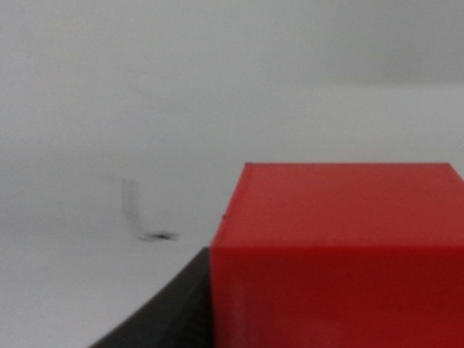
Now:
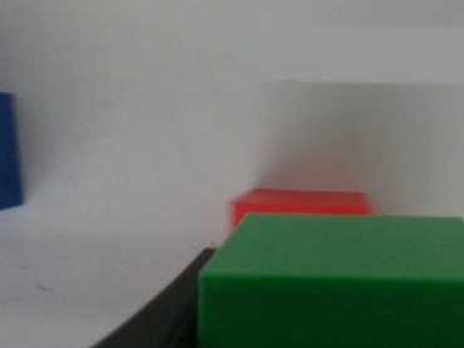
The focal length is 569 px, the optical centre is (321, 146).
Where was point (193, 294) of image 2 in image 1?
on the gripper
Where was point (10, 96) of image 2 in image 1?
out of view
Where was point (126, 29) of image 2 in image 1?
out of view
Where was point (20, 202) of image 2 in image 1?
out of view
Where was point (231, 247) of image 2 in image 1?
on the gripper
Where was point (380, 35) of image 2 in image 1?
out of view
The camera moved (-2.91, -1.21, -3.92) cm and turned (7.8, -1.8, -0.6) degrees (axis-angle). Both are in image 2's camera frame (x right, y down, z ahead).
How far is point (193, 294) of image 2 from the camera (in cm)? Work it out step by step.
In image 1: it moves with the camera, so can't triangulate
Estimated depth ≈ 9.5 cm
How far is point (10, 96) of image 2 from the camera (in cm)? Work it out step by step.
In image 1: out of view, so can't triangulate
Estimated depth ≈ 25.0 cm
